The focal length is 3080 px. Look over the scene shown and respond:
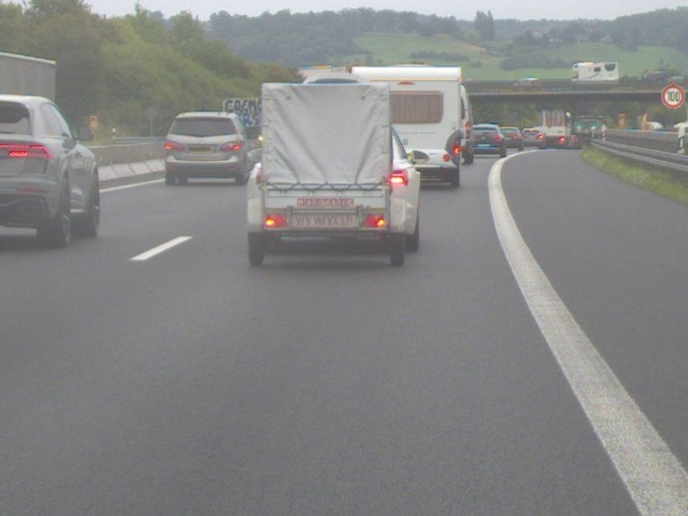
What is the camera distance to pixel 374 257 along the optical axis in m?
29.2

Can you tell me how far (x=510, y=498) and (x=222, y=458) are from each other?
196cm

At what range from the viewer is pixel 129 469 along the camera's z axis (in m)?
13.2

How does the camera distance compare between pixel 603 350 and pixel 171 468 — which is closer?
pixel 171 468

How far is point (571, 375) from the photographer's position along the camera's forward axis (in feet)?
59.5

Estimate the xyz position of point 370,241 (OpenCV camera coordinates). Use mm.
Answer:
(251, -154, 29254)

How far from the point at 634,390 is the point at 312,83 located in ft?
41.4

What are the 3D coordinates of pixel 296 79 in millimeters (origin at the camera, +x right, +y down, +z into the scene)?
(-458, -1686, 29298)

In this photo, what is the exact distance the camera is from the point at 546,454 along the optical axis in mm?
13739

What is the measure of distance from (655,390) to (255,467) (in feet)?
14.2

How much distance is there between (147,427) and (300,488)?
2575 millimetres

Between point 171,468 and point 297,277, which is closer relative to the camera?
point 171,468

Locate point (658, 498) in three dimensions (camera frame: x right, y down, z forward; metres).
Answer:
(1.24, 0.94, 12.19)

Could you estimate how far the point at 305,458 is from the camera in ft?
45.1

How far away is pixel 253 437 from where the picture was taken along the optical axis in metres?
14.5

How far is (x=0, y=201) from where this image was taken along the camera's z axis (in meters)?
33.1

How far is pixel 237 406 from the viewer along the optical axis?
15809 mm

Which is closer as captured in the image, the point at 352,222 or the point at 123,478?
the point at 123,478

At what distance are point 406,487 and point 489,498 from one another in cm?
50

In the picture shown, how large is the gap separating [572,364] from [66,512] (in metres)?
7.00

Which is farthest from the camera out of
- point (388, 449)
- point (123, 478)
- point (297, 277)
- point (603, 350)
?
point (297, 277)

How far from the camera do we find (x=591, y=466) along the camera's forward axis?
13305mm

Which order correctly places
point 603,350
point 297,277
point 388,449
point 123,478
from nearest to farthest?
point 123,478
point 388,449
point 603,350
point 297,277
